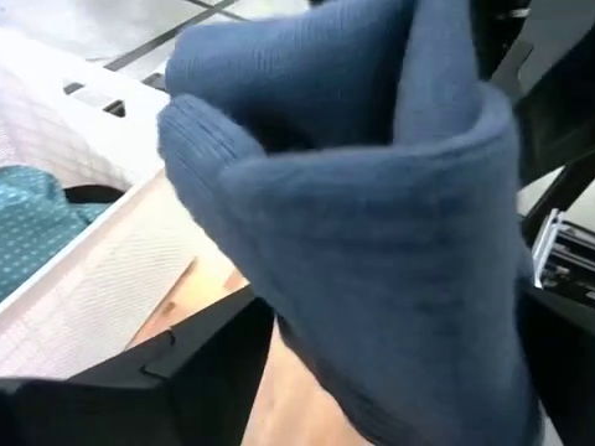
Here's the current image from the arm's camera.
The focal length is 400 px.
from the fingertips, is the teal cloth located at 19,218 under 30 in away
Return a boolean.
true
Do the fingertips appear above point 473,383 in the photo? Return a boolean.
true
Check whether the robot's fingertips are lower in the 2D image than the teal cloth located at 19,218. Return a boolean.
true
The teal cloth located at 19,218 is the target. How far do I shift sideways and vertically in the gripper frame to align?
10.4 in left, then 1.6 in down
